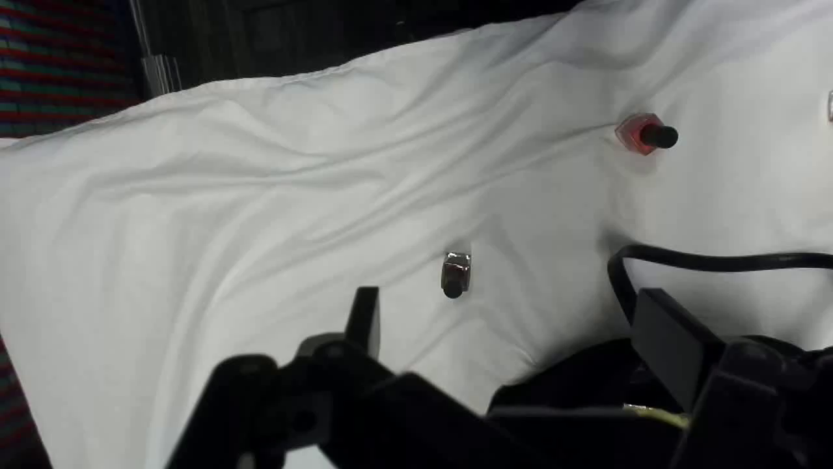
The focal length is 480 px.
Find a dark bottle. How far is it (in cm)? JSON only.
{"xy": [457, 271], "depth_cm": 48.5}
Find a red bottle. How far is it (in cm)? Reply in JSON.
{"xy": [636, 134], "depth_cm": 41.8}
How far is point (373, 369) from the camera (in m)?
0.108
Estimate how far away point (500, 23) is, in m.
0.473
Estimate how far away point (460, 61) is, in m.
0.450
